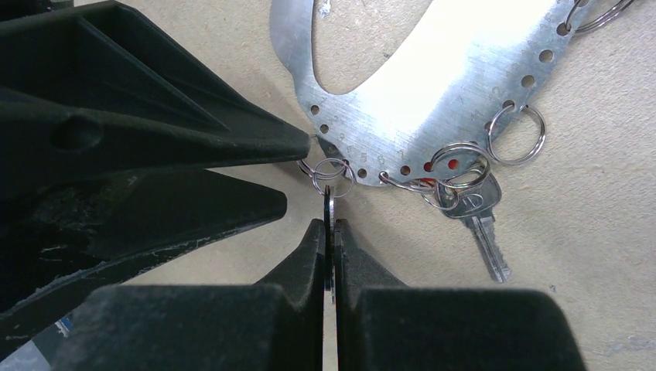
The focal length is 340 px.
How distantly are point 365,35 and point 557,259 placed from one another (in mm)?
121

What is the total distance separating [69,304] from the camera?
0.323 feet

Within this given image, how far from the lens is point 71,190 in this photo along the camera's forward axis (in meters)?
0.109

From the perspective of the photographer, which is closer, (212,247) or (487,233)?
(487,233)

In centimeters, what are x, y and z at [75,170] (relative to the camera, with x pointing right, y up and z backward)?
(-5.8, 0.5, -7.4)

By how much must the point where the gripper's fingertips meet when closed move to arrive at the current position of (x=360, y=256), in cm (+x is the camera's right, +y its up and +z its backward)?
(0.9, -0.4, 5.1)

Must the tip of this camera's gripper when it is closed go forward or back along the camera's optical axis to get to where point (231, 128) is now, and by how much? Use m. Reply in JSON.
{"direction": "back", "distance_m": 0.039}

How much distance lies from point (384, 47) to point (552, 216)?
0.316 feet

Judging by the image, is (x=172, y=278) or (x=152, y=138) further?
(x=172, y=278)

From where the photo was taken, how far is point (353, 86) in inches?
5.80

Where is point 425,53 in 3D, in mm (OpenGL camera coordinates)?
(36, 55, -135)

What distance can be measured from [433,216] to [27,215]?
0.143 meters

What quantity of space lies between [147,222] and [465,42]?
0.133 metres

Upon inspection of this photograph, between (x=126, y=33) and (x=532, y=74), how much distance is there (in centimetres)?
14.3

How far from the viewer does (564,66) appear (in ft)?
0.394

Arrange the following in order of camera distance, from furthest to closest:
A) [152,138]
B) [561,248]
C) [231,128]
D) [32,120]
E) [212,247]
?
[212,247] > [561,248] > [231,128] > [152,138] > [32,120]

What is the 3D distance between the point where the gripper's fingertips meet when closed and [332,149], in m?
0.035

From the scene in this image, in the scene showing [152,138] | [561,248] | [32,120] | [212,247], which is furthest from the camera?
[212,247]

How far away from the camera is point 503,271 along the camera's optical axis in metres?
0.143

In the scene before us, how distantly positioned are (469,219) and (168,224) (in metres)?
0.118

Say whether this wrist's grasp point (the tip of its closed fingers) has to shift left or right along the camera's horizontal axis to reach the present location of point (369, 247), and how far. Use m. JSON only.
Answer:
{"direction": "right", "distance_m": 0.018}

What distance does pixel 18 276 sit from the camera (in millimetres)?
86

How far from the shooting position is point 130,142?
0.261 feet

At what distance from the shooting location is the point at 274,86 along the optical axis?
160 mm

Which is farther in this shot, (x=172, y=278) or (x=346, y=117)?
(x=172, y=278)

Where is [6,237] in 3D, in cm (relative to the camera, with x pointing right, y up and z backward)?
(-9.1, -1.3, -9.2)

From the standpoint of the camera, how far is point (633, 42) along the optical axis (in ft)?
0.369
